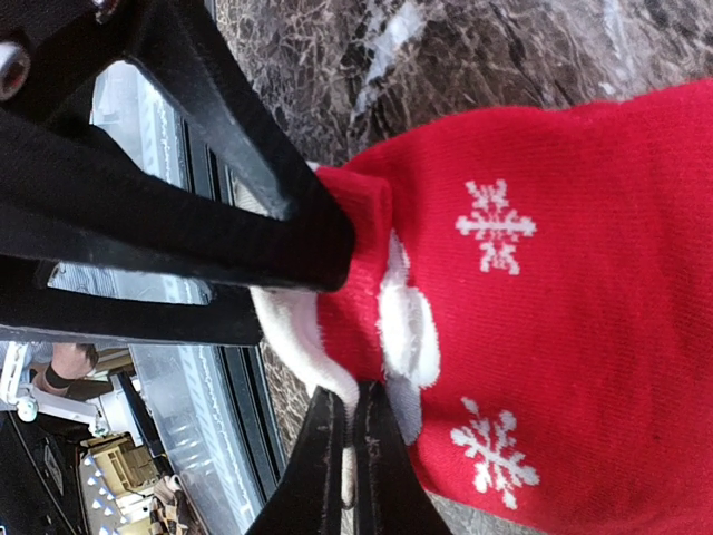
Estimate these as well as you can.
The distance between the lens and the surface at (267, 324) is 0.079m.
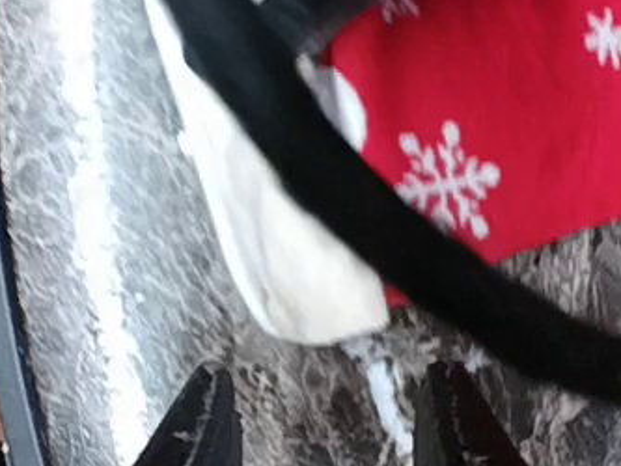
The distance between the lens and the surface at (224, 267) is 0.129m.
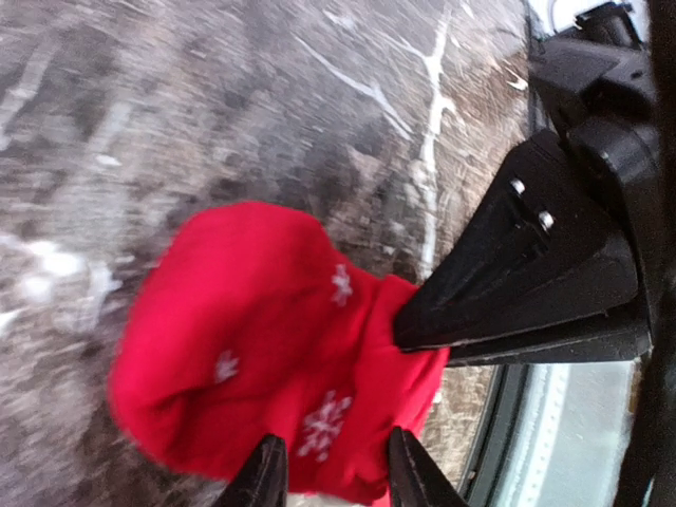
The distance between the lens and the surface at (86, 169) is 0.083m.
